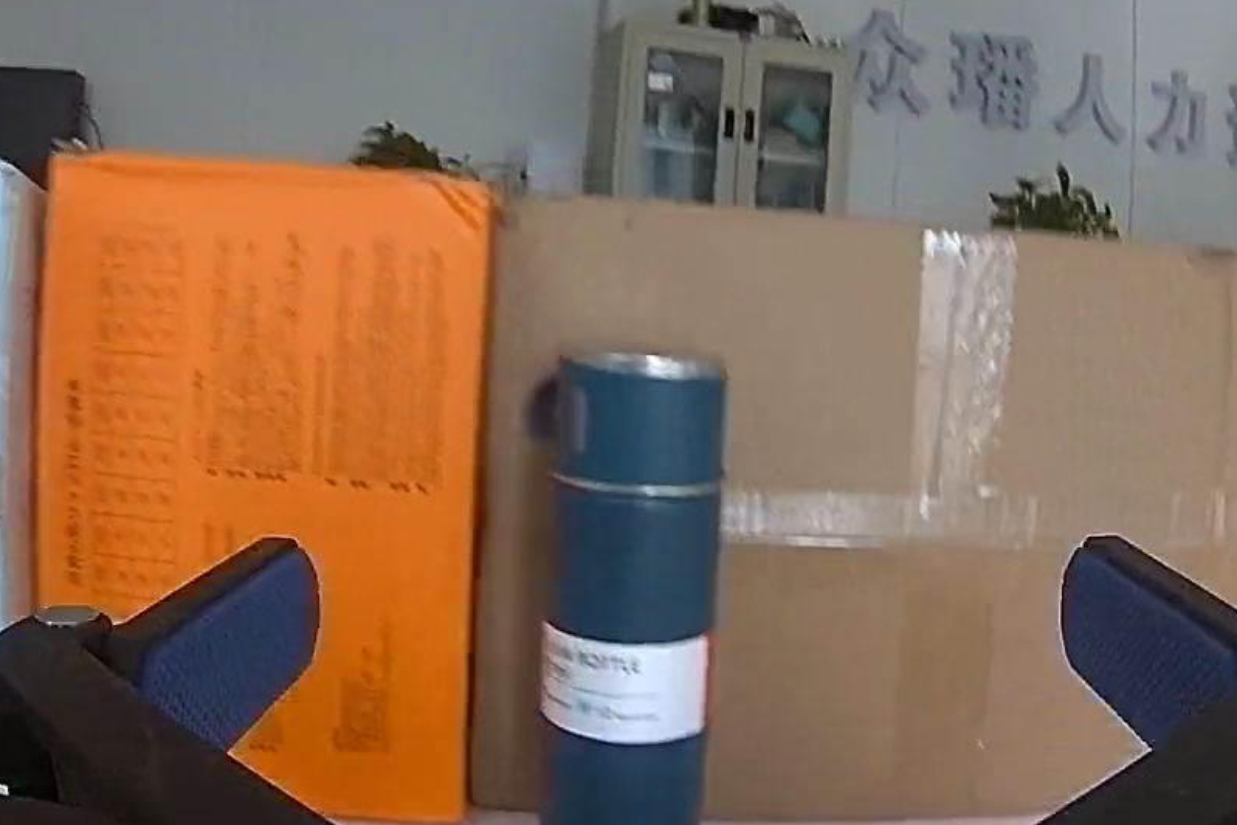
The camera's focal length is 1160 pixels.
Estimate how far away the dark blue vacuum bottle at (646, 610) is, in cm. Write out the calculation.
True span ~ 6.0 cm
Edge pixels: (551, 605), (712, 614)
Apparent span = sqrt((712 - 551)**2 + (614 - 605)**2) = 161 px
Depth = focal length * true span / apparent span = 1160 * 6.0 / 161 = 43.2 cm
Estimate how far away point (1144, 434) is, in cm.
51.2
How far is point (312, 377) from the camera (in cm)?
46.7
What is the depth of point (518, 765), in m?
0.48
